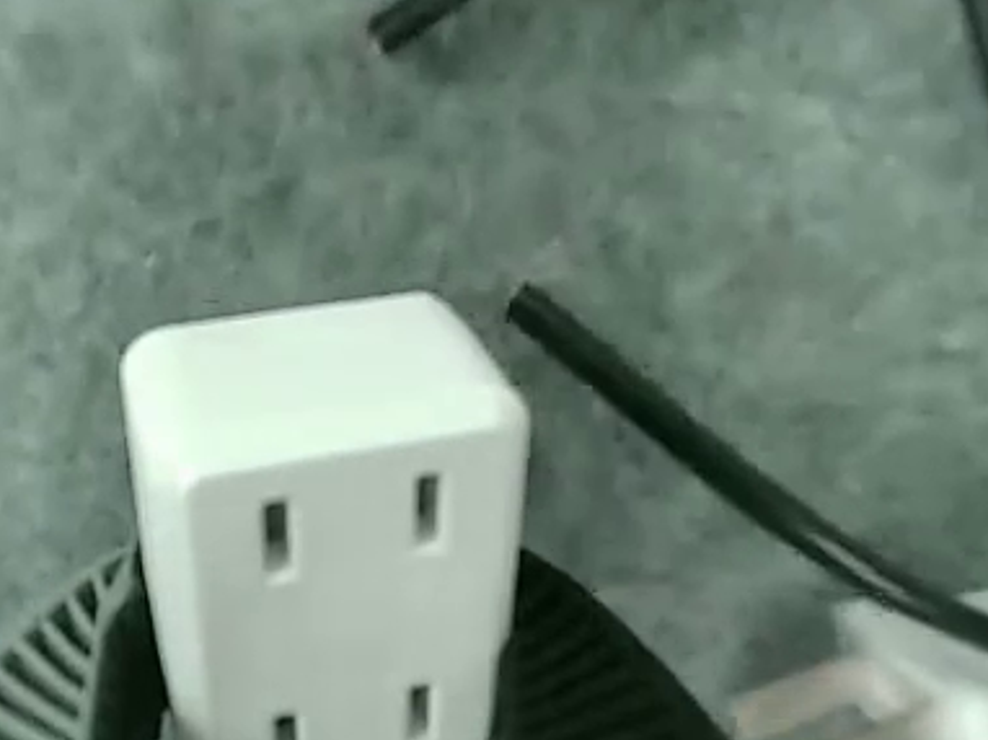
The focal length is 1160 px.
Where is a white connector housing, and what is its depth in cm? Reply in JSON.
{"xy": [329, 456], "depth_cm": 8.8}
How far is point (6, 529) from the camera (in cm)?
12.1
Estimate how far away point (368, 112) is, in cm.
11.8
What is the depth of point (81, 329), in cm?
11.8
